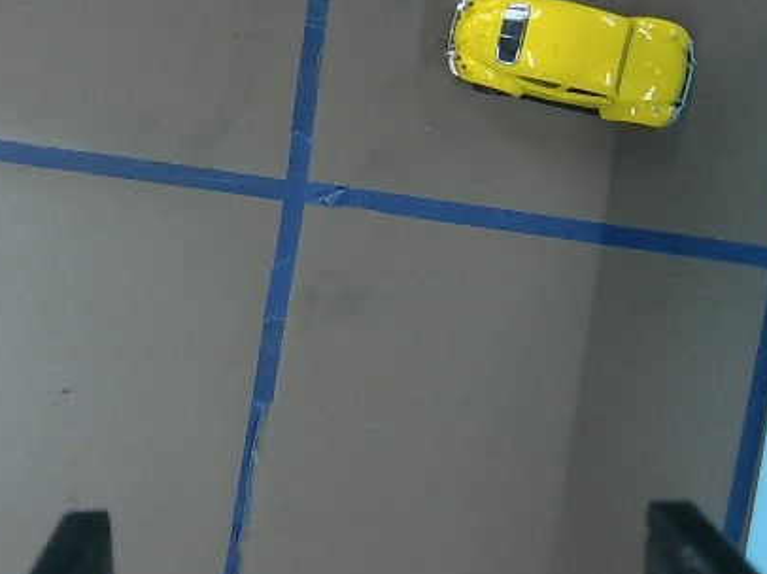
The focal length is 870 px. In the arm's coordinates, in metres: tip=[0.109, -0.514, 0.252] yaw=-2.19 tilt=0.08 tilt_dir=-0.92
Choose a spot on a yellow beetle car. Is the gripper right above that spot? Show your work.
Yellow beetle car: at (524, 44)
Where the gripper would land: (323, 323)
Offset right in the image ~ 0.088 m
Offset up in the image ~ 0.127 m
Image right, in the arm's axes = (cos(yaw), sin(yaw)) = (cos(-2.19), sin(-2.19)) = (-0.580, -0.814)
Image up, in the arm's axes = (-sin(yaw), cos(yaw)) = (0.814, -0.580)
Move = offset right * image right + offset up * image up = 0.088 * (-0.580, -0.814) + 0.127 * (0.814, -0.580) = (0.052, -0.145) m
New position = tip + move = (0.109, -0.514) + (0.052, -0.145) = (0.161, -0.659) m
Distance to move = sqrt(0.052**2 + (-0.145)**2) = 0.154 m
Lined up (within 0.02 m)? 0.154 >= 0.02, so no
